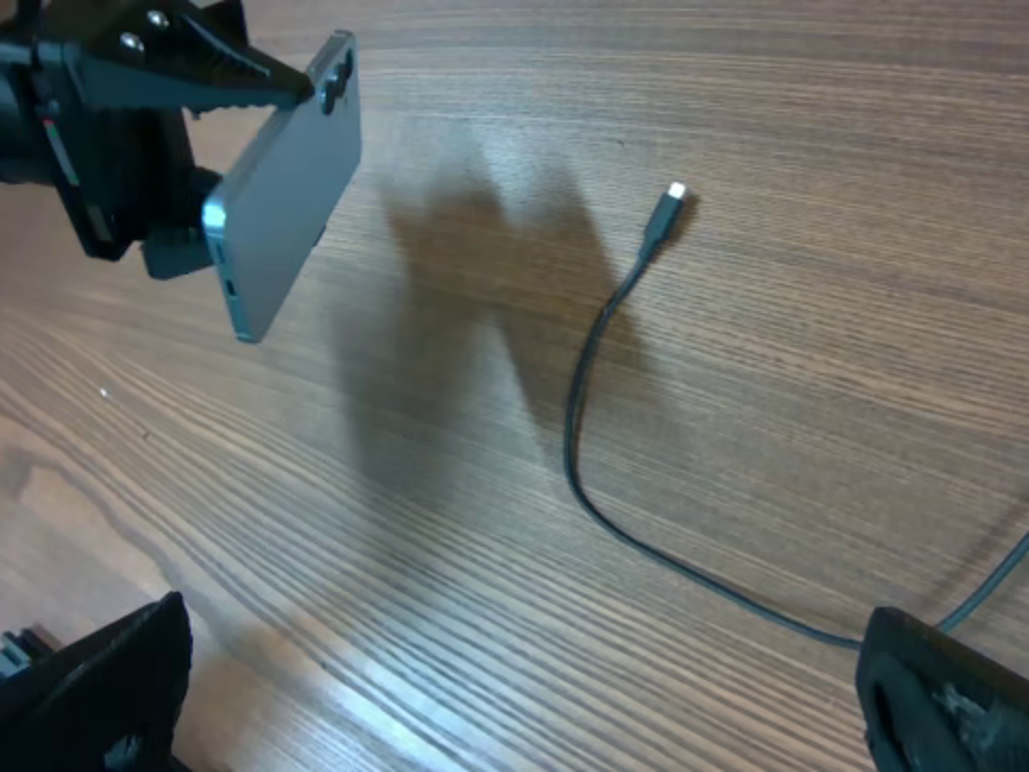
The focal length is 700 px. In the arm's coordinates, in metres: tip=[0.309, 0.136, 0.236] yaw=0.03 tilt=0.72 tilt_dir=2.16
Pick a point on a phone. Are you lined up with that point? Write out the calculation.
Phone: at (271, 202)
Going straight down, the gripper lands at: (755, 543)
Gap right in the image: about -0.157 m
Gap up in the image: about 0.133 m
Image right, in the arm's axes = (cos(yaw), sin(yaw)) = (cos(0.03), sin(0.03)) = (1.000, 0.030)
Image up, in the arm's axes = (-sin(yaw), cos(yaw)) = (-0.030, 1.000)
Move = gap right * image right + gap up * image up = -0.157 * (1.000, 0.030) + 0.133 * (-0.030, 1.000) = (-0.161, 0.128) m
Goal = tip + move = (0.309, 0.136) + (-0.161, 0.128) = (0.148, 0.264) m
Length of the move = sqrt((-0.161)^2 + 0.128^2) = 0.206 m
Lined up (within 0.02 m)? 0.206 >= 0.02, so no
